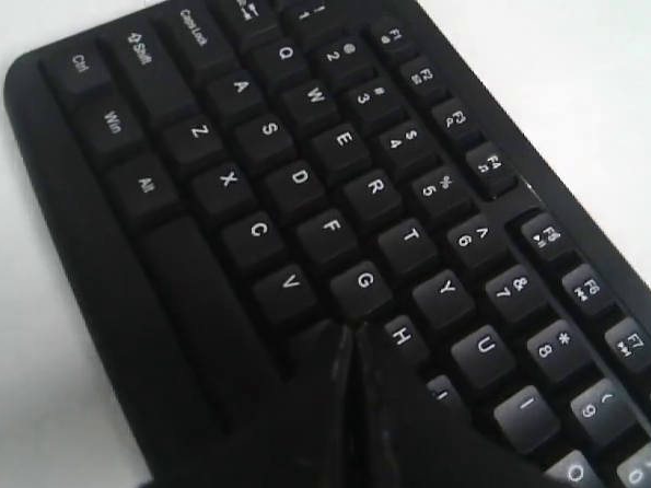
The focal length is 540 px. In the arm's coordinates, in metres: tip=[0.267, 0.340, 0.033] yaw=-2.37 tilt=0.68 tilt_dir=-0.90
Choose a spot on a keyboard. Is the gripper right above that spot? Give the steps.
Keyboard: at (326, 164)
Going straight down, the gripper lands at: (343, 397)
Error right in the image: about -0.005 m
Error up in the image: about 0.068 m
Image right, in the arm's axes = (cos(yaw), sin(yaw)) = (cos(-2.37), sin(-2.37)) = (-0.717, -0.697)
Image up, in the arm's axes = (-sin(yaw), cos(yaw)) = (0.697, -0.717)
Move = error right * image right + error up * image up = -0.005 * (-0.717, -0.697) + 0.068 * (0.697, -0.717) = (0.051, -0.045) m
Goal = tip + move = (0.267, 0.340) + (0.051, -0.045) = (0.318, 0.295) m
Distance to move = sqrt(0.051^2 + (-0.045)^2) = 0.068 m
Lined up (within 0.02 m)? 0.068 >= 0.02, so no
